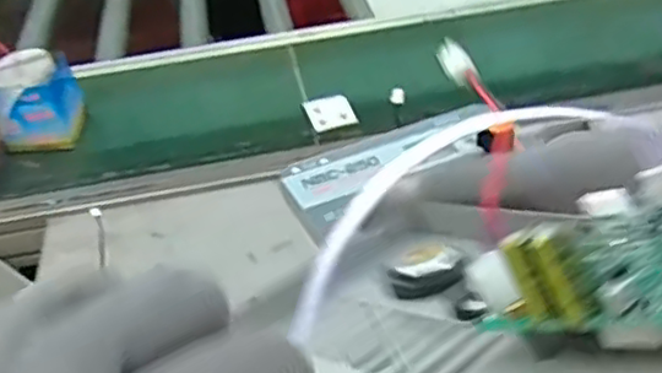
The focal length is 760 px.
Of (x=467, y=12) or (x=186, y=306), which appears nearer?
(x=186, y=306)

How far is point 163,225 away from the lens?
0.911 metres

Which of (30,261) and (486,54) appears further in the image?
(486,54)

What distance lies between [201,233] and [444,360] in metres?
0.710

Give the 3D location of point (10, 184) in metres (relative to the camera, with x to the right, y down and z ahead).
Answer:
(-0.413, -0.002, 0.982)

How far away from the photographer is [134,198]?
3.098 feet

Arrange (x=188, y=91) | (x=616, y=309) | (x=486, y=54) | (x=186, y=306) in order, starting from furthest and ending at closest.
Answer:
(x=486, y=54)
(x=188, y=91)
(x=616, y=309)
(x=186, y=306)

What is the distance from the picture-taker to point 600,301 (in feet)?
0.547

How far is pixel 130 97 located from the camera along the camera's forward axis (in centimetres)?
110.4

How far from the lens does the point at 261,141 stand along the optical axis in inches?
39.79

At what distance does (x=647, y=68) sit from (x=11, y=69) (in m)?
0.852

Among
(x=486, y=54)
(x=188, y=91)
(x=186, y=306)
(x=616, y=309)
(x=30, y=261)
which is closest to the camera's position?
(x=186, y=306)

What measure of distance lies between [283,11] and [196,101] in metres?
0.404

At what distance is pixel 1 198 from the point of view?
96.2 cm

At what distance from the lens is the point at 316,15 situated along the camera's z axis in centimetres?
177.6

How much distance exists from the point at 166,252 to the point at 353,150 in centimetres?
46.1

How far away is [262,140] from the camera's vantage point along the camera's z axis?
101.4 centimetres

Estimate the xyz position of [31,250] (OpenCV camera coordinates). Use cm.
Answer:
(-34.7, 7.4, 88.1)

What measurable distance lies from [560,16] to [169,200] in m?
0.666

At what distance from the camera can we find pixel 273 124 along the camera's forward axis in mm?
1038

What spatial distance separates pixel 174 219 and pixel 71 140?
22.7 centimetres

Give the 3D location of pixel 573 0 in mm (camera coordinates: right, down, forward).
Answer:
(371, -284, 1164)

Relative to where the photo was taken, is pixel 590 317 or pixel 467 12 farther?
pixel 467 12
